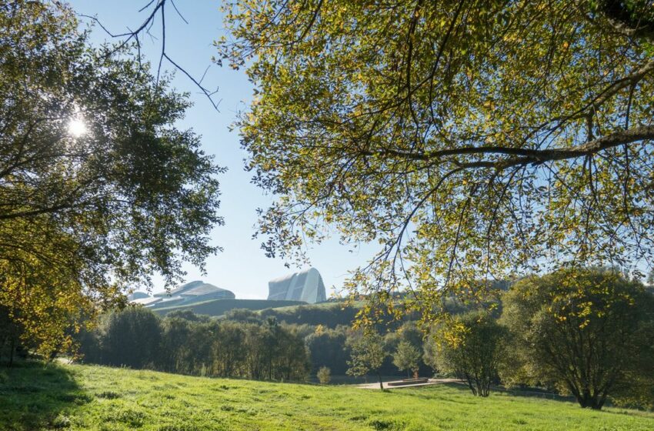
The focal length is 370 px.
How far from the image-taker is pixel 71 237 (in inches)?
486

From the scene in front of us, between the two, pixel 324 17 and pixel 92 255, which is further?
pixel 92 255

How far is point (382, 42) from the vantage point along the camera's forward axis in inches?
281

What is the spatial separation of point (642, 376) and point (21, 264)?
149 ft

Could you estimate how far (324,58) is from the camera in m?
7.95

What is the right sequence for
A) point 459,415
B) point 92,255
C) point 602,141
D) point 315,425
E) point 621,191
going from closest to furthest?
1. point 602,141
2. point 621,191
3. point 92,255
4. point 315,425
5. point 459,415

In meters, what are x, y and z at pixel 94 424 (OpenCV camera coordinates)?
(-7.67, 6.89, 12.31)

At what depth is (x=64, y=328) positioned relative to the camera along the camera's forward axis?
1634cm

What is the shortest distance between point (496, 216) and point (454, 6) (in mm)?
6058

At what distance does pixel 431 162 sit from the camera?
824 cm

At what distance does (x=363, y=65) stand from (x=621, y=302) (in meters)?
37.3

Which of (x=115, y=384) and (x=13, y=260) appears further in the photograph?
(x=115, y=384)

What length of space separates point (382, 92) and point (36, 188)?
11.0 meters

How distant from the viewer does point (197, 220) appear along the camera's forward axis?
12.6 m

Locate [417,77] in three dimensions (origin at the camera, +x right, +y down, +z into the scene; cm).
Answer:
(174, -265, 717)

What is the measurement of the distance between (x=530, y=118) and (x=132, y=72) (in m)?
11.1

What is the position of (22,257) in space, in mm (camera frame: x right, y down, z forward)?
(-11194, 1543, 13742)

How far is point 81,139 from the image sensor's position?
423 inches

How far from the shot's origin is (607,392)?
34719mm

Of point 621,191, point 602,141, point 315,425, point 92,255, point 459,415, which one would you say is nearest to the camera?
point 602,141

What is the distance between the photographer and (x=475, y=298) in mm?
9773

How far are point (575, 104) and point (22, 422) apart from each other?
58.9 ft

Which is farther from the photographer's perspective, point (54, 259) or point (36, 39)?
point (54, 259)
